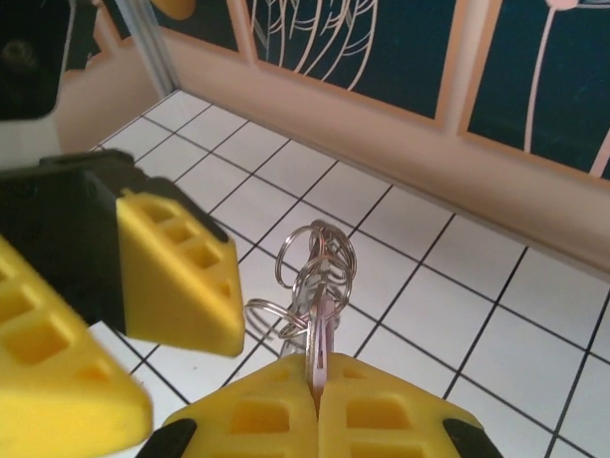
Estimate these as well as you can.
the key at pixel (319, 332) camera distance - 8.1 centimetres
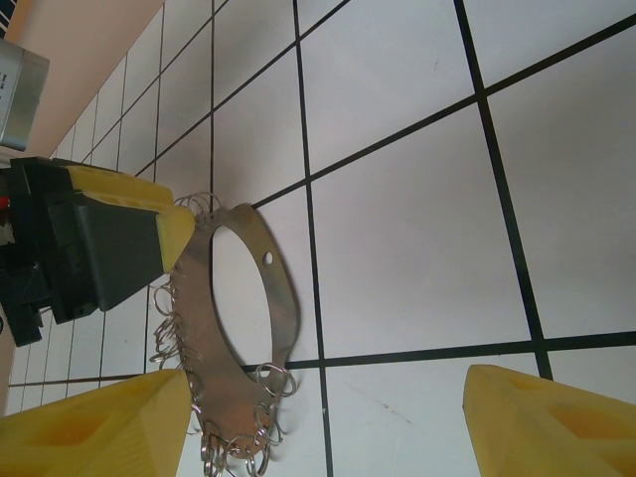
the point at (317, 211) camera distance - 21.5 centimetres
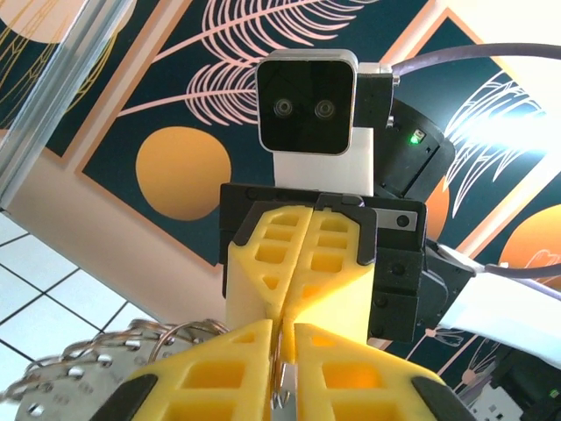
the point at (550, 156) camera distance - 62.9 centimetres
